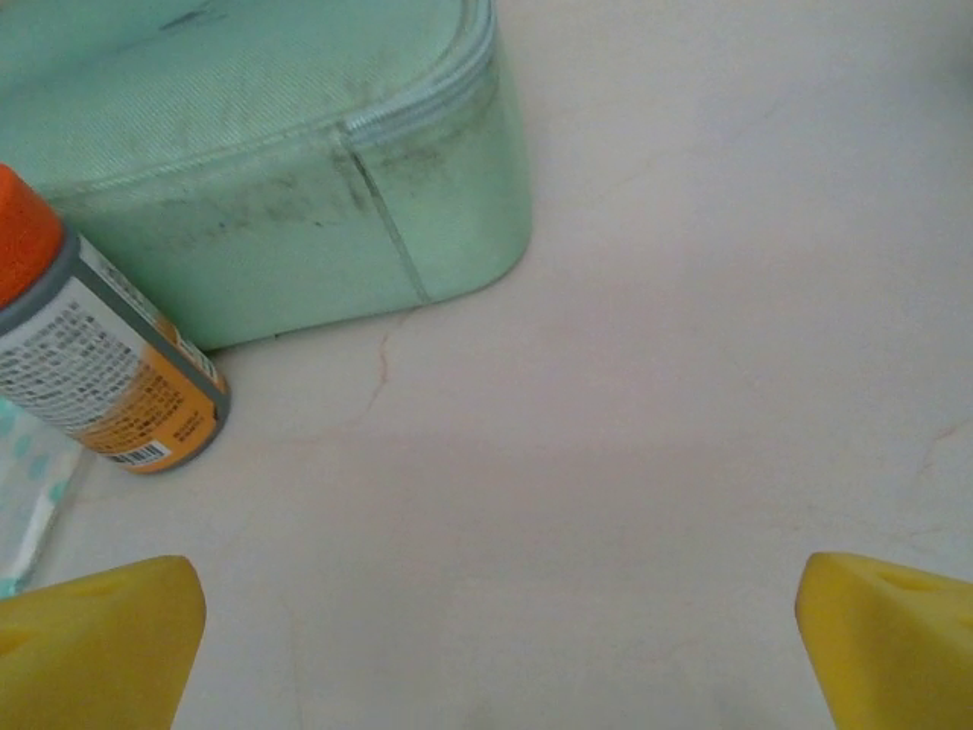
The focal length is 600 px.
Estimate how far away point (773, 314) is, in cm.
21.1
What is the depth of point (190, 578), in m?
0.093
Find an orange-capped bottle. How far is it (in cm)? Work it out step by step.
Pixel: (96, 364)
Edges: (11, 400), (126, 281)
Span in pixels = sqrt((126 - 11)**2 + (400 - 281)**2) = 165 px
Real span ~ 5.0 cm
Depth = focal length * real span / span in pixels = 600 * 5.0 / 165 = 18.2 cm
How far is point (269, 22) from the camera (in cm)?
22.1
